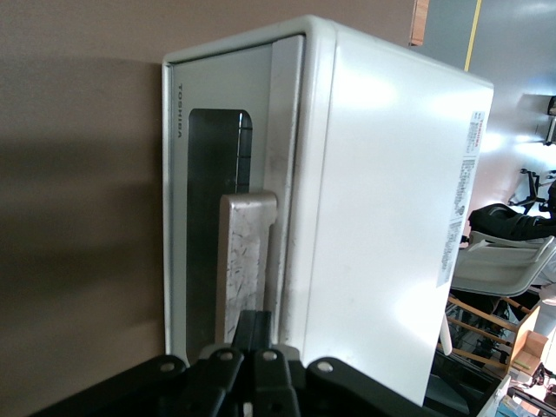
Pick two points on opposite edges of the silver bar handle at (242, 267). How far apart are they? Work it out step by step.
Actual size ≈ 2.5 cm
Endpoints: (217, 266), (265, 268)
Apparent size = √((265 - 217)² + (268 - 266)²) = 48 px
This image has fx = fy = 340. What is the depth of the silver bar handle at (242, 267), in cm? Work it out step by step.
Depth = focal length · actual size / apparent size = 340 · 2.5 / 48 = 17.7 cm
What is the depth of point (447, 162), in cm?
24.1
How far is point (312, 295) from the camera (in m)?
0.18
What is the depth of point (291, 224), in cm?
16.6
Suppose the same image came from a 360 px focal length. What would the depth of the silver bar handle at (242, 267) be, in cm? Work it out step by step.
Depth = focal length · actual size / apparent size = 360 · 2.5 / 48 = 18.8 cm
